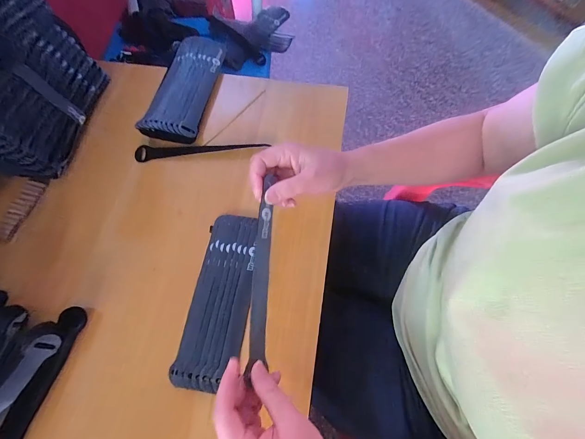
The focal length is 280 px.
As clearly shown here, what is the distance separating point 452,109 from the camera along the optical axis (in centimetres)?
126.5

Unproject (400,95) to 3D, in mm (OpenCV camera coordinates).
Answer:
(489, -563, 1254)

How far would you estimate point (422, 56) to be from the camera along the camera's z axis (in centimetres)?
149.2

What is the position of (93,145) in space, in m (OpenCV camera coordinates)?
(-0.318, -0.118, 0.441)

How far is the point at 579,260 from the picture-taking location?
0.190 m

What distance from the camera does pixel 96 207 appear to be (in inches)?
16.39

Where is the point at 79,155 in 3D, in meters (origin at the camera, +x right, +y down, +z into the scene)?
(-0.331, -0.100, 0.429)

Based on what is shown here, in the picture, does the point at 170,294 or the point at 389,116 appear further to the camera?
the point at 389,116

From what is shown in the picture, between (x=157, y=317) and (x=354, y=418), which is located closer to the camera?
(x=354, y=418)

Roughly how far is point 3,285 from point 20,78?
276 millimetres

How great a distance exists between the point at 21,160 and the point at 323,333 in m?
0.486

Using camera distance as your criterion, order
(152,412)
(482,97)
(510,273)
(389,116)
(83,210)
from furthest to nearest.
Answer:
(482,97) > (389,116) > (83,210) > (152,412) > (510,273)

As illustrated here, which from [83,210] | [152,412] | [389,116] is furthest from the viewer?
[389,116]

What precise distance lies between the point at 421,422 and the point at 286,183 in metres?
0.343

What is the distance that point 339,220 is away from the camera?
0.460 metres

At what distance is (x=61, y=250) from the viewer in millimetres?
398

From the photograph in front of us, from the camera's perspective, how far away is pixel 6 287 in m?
0.363

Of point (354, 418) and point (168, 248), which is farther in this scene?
point (168, 248)

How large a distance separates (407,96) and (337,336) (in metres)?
1.217

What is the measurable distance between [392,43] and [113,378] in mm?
1796

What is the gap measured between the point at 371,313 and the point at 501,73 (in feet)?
6.053

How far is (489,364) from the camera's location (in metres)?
0.203

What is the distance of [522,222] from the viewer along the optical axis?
0.212m
